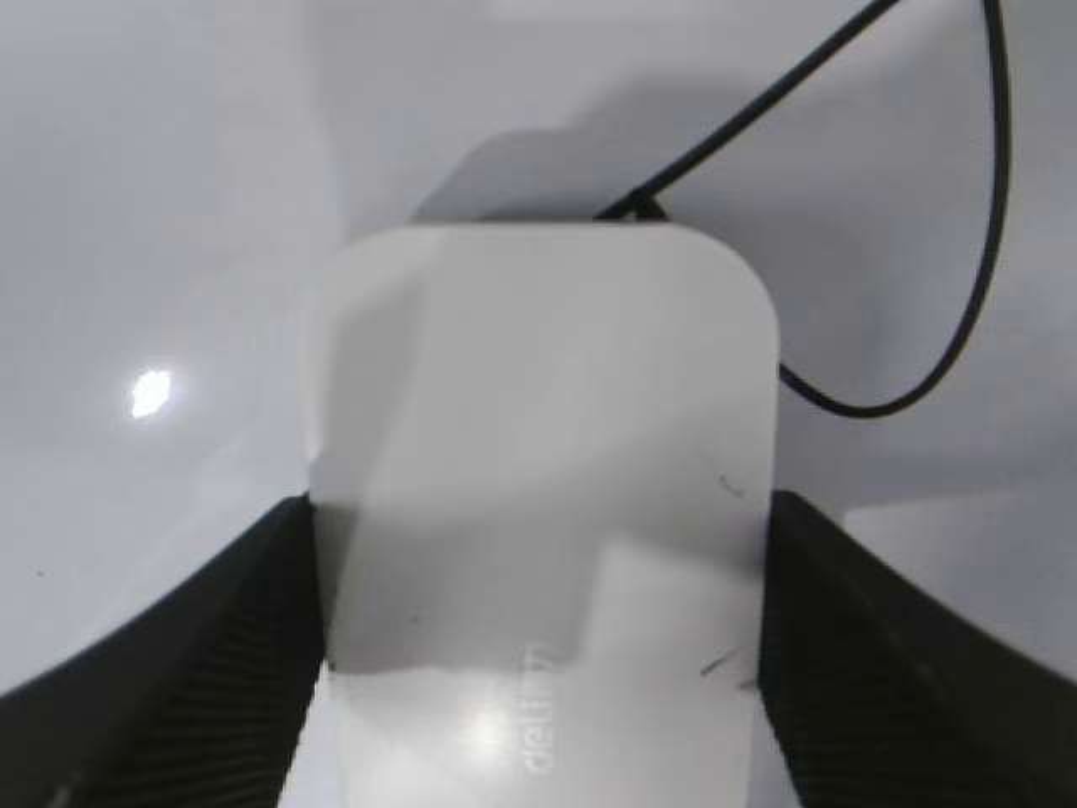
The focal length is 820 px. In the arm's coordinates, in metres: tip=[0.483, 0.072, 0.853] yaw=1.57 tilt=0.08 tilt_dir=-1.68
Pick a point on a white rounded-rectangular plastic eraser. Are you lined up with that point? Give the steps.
White rounded-rectangular plastic eraser: at (549, 489)
Going straight down, the gripper lands at: (534, 546)
Error right in the picture: about 0.002 m
Error up in the picture: about 0.015 m
Picture right, in the arm's axes = (cos(yaw), sin(yaw)) = (cos(1.57), sin(1.57)) = (0.001, 1.000)
Picture up, in the arm's axes = (-sin(yaw), cos(yaw)) = (-1.000, 0.001)
Move = error right * picture right + error up * picture up = 0.002 * (0.001, 1.000) + 0.015 * (-1.000, 0.001) = (-0.015, 0.002) m
New position = tip + move = (0.483, 0.072) + (-0.015, 0.002) = (0.468, 0.074) m
Length of the move = sqrt((-0.015)^2 + 0.002^2) = 0.015 m
Lined up (within 0.02 m)? 0.015 < 0.02, so yes
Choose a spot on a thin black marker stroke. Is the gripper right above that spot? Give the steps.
Thin black marker stroke: at (968, 325)
Going straight down, the gripper lands at: (534, 546)
Error right in the picture: about 0.068 m
Error up in the picture: about 0.026 m
Picture right, in the arm's axes = (cos(yaw), sin(yaw)) = (cos(1.57), sin(1.57)) = (0.001, 1.000)
Picture up, in the arm's axes = (-sin(yaw), cos(yaw)) = (-1.000, 0.001)
Move = error right * picture right + error up * picture up = 0.068 * (0.001, 1.000) + 0.026 * (-1.000, 0.001) = (-0.026, 0.068) m
New position = tip + move = (0.483, 0.072) + (-0.026, 0.068) = (0.457, 0.140) m
Length of the move = sqrt((-0.026)^2 + 0.068^2) = 0.073 m
Lined up (within 0.02 m)? 0.073 >= 0.02, so no
